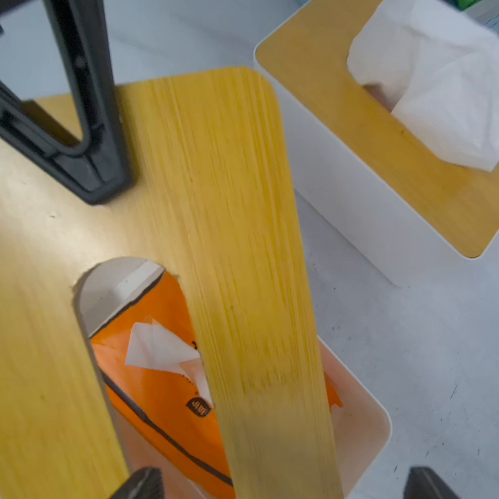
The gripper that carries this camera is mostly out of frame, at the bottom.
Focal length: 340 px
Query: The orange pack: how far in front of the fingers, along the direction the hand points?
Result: 3.2 in.
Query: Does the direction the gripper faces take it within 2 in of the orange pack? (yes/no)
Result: No.
